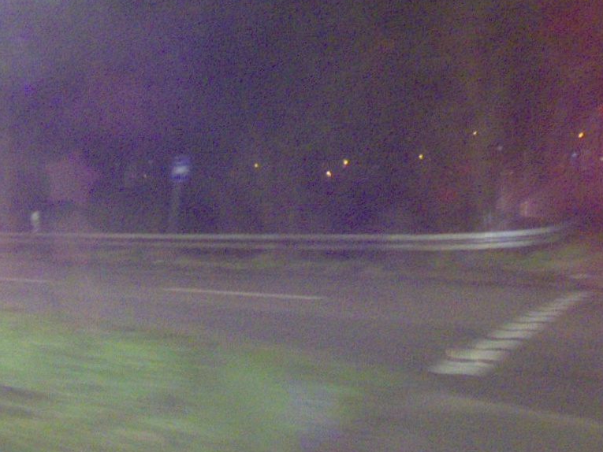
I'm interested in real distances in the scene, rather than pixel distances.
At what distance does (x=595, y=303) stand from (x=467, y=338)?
417cm

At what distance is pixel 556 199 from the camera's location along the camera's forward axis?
1106 inches

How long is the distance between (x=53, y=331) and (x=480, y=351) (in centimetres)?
387

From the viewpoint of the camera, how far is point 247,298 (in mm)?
12160

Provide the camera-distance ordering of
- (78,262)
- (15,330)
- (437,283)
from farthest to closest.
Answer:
(78,262), (437,283), (15,330)

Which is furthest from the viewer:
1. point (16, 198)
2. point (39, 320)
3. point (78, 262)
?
point (16, 198)

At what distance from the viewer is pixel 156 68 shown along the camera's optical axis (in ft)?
203

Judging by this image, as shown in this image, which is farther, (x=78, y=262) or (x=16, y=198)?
(x=16, y=198)

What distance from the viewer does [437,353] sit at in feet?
24.3

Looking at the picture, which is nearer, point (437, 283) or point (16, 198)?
point (437, 283)

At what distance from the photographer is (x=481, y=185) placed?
18096mm

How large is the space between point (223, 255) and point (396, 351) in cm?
1279

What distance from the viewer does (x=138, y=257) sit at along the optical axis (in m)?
19.7

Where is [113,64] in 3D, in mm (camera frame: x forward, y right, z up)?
(65426, -15855, 13449)

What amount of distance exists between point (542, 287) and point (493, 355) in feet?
25.1

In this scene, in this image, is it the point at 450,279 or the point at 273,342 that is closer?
the point at 273,342

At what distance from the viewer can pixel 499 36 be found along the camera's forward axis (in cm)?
2060

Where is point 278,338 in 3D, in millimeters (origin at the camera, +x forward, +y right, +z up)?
(8102, -248, -1103)

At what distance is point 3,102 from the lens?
94.8ft

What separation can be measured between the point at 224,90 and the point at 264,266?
2460cm

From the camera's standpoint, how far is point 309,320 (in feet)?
31.1

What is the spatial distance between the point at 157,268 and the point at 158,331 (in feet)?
35.9

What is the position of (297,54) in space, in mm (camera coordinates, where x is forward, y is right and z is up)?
(22891, -189, 4730)
